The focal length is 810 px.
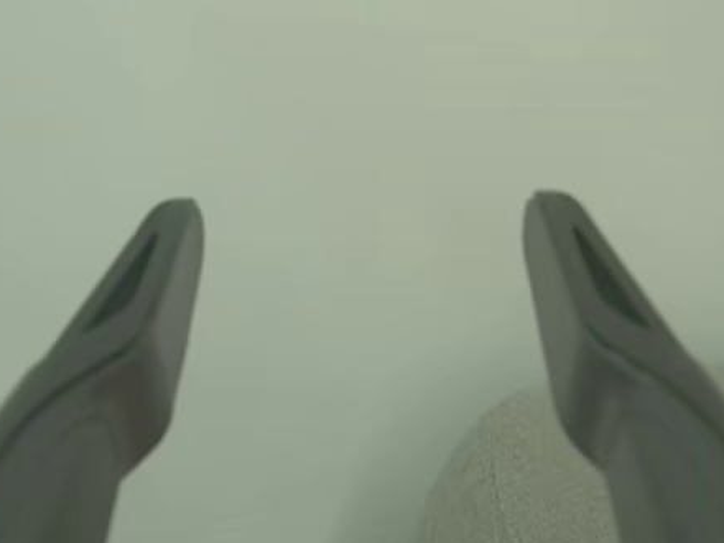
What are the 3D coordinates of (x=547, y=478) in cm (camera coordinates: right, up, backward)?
(7.8, -8.7, -36.2)

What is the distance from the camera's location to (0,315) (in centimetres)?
53.3

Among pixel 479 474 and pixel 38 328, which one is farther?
pixel 38 328

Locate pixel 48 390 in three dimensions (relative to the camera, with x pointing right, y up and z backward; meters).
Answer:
(-0.029, -0.011, -0.077)

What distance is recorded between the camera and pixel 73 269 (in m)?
0.516

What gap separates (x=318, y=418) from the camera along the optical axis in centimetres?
57.9

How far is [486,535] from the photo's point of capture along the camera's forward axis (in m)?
0.361

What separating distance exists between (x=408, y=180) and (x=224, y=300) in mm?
142

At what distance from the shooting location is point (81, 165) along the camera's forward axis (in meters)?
0.482

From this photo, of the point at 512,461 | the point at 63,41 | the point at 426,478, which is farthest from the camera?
the point at 426,478

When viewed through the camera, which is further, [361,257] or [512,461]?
[361,257]

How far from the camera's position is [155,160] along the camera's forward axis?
48.0 cm

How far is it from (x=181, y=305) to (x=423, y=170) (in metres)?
0.400

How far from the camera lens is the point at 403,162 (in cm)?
48.3

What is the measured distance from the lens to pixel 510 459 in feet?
1.257

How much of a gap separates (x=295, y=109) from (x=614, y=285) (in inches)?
15.44

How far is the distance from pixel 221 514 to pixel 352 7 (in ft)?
1.267

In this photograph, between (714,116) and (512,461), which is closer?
(512,461)

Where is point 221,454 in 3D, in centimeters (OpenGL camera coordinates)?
(-10.0, -13.0, -59.5)

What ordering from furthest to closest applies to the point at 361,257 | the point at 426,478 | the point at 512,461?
1. the point at 426,478
2. the point at 361,257
3. the point at 512,461

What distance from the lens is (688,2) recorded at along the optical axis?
436 mm

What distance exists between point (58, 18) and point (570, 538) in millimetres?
361

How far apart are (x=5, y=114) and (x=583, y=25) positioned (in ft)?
1.085
